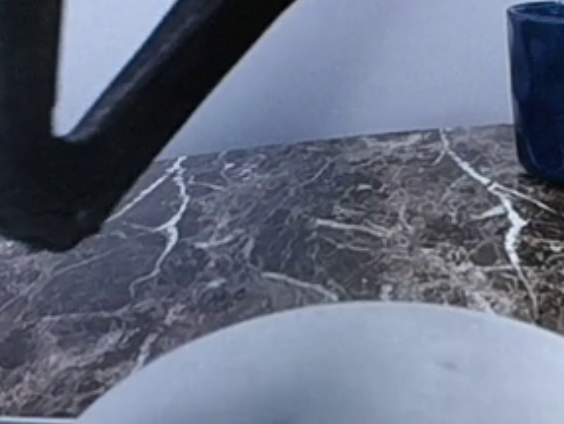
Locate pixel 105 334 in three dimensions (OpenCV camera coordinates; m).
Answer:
(-0.069, 0.046, 0.254)

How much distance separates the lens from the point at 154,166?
45.4cm

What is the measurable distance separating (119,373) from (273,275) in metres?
0.079

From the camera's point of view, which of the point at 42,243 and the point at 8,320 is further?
the point at 8,320

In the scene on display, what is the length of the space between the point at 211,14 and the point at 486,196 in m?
0.248

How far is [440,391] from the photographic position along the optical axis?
0.078 metres

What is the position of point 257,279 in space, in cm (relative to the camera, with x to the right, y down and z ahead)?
(-1.0, 2.7, 27.6)

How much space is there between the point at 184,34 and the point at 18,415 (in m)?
0.169

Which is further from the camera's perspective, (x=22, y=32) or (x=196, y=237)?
(x=196, y=237)

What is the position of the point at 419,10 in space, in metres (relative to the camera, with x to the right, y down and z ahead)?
(0.098, -0.151, 0.483)

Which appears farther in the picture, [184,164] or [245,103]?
[245,103]

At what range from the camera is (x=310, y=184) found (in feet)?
1.215

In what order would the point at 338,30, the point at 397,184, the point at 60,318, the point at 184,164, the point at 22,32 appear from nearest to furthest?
the point at 22,32
the point at 60,318
the point at 397,184
the point at 184,164
the point at 338,30

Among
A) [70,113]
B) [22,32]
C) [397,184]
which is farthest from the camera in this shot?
[70,113]

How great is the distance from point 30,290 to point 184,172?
0.149 metres

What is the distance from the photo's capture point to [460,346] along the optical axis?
84 millimetres

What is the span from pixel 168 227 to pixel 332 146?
0.130m

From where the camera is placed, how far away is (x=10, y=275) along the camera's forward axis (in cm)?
32.7

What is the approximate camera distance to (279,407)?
0.081m

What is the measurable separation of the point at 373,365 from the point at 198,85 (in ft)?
0.153

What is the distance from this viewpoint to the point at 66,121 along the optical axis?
0.553 meters

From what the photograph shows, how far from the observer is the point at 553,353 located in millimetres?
79

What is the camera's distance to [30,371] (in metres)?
0.238
